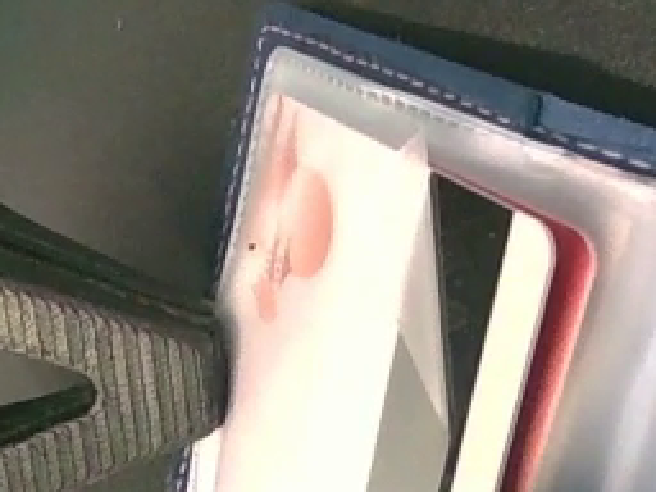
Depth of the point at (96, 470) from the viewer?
It's 0.136 meters away.
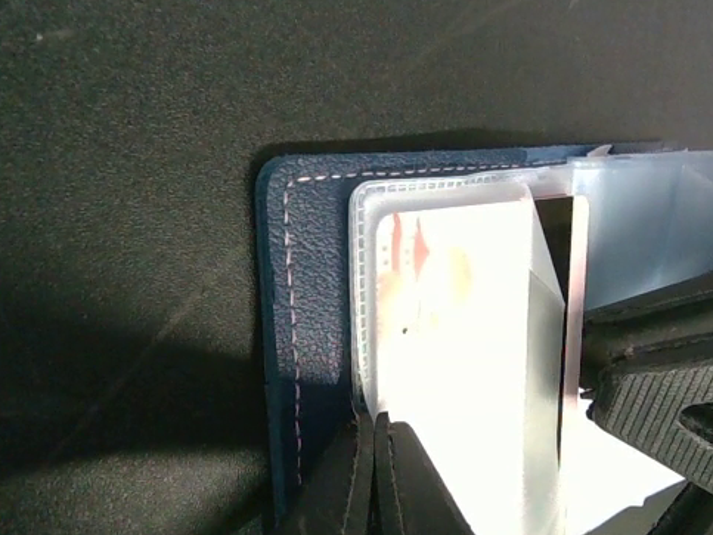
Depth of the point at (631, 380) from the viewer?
It's 0.110 meters away.
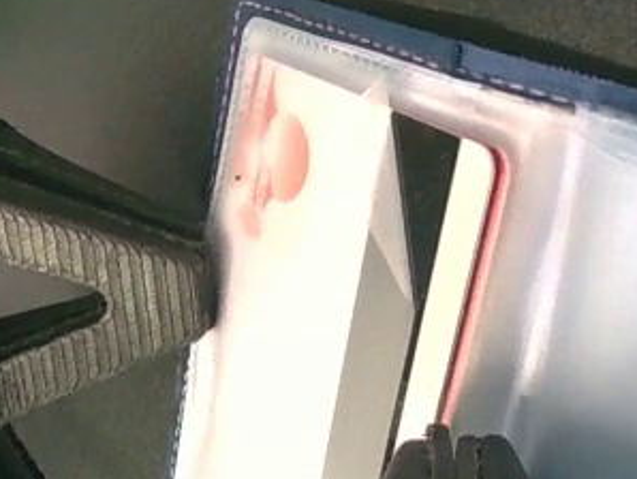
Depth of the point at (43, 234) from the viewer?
It's 0.132 meters away.
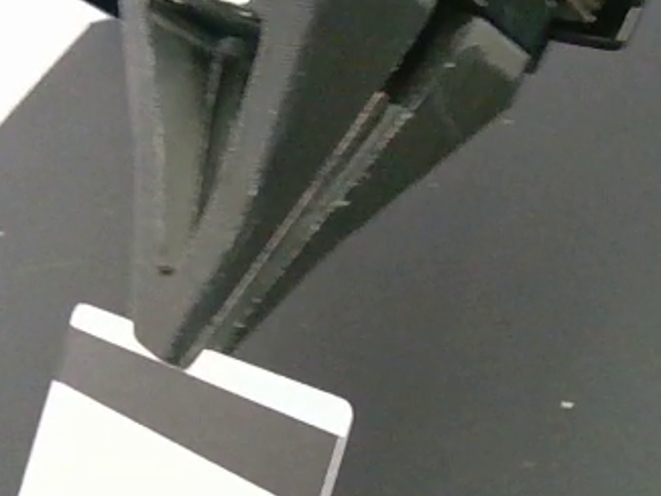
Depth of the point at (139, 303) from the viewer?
It's 0.147 meters away.
